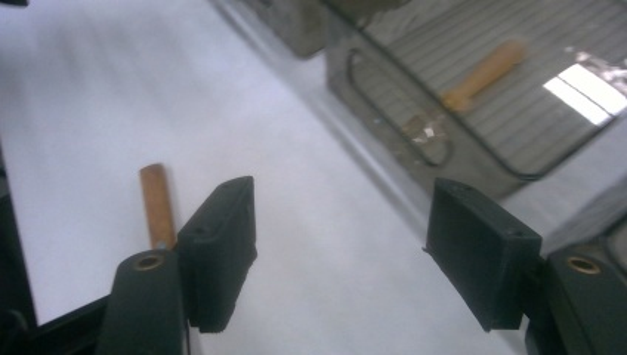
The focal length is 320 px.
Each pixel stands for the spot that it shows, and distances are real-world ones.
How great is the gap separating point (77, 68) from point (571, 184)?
15.45 inches

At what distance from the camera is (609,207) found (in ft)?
0.648

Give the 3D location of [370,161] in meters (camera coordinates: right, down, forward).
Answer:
(0.040, -0.011, 0.223)

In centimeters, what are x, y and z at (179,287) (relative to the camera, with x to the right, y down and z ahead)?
(-2.5, 2.0, 5.9)

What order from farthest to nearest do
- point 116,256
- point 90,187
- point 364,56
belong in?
point 90,187
point 116,256
point 364,56

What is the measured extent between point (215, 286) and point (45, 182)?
0.240 meters

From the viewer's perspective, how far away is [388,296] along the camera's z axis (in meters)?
0.186

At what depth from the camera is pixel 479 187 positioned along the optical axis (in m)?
0.156

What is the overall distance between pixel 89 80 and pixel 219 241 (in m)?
0.283

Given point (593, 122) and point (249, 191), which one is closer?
point (249, 191)

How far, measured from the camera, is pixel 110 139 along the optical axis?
0.804ft

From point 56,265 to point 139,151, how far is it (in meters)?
0.091

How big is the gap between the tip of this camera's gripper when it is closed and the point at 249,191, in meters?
0.034

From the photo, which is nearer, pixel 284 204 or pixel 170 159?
pixel 284 204

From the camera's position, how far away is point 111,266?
0.203 meters

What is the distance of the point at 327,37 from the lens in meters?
0.205

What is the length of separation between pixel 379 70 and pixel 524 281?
5.29 inches

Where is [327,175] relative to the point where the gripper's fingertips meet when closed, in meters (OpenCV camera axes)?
(0.001, -0.008, 0.109)

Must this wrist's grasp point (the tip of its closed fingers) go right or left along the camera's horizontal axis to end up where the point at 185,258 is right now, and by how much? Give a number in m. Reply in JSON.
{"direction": "left", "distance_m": 0.036}

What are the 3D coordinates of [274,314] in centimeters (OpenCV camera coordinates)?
(-2.2, 7.9, 18.6)

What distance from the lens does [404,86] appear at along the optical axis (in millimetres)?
161

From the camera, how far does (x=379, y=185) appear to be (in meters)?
0.215

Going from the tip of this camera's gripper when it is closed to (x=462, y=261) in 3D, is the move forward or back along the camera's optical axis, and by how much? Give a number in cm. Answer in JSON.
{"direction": "back", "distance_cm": 3.0}

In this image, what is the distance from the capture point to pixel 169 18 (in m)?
0.299

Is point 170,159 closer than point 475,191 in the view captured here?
No

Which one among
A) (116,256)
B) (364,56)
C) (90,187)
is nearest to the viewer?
(364,56)

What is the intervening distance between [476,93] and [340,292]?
0.570 feet
